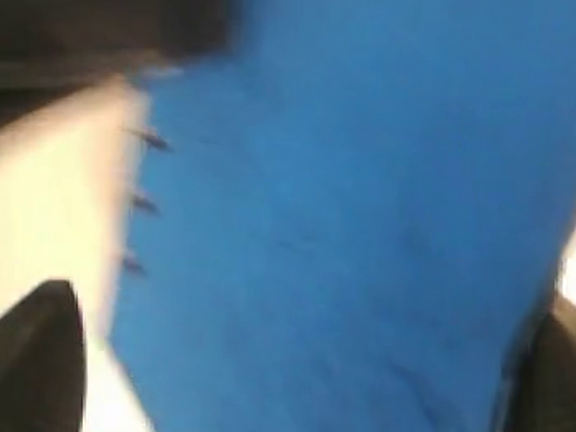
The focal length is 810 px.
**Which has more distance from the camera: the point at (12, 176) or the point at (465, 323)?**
point at (12, 176)

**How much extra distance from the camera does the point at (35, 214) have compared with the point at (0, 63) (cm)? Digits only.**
22.1

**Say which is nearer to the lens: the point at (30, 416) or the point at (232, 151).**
point at (30, 416)

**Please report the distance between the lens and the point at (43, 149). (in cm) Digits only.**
34.0

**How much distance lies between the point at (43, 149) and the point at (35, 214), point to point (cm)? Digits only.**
2.8

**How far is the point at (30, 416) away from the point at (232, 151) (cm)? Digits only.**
5.9

